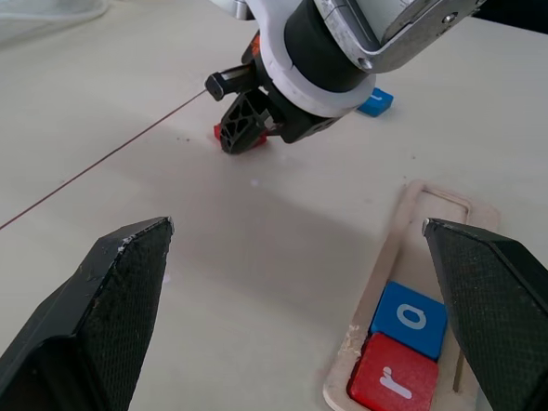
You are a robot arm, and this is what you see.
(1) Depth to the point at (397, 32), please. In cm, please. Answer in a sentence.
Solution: The point at (397, 32) is at a depth of 13.4 cm.
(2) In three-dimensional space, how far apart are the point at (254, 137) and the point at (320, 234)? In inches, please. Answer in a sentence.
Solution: The 3D distance between the point at (254, 137) and the point at (320, 234) comes to 2.9 in.
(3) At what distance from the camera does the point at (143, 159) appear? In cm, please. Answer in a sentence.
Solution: The point at (143, 159) has a depth from the camera of 25.1 cm.
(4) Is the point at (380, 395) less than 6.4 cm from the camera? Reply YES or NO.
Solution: NO
